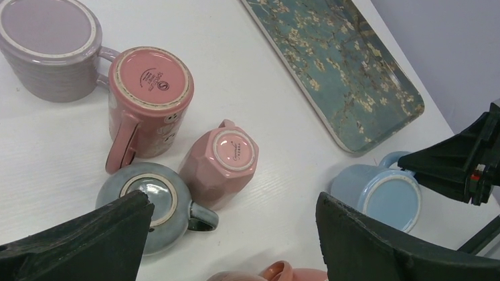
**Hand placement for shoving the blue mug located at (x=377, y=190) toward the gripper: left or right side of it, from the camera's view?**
right

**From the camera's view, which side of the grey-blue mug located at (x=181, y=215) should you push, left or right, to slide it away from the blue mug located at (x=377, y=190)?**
right

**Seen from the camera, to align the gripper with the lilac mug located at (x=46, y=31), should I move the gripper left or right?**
left

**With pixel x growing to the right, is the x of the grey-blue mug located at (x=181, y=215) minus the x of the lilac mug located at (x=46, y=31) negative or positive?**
positive

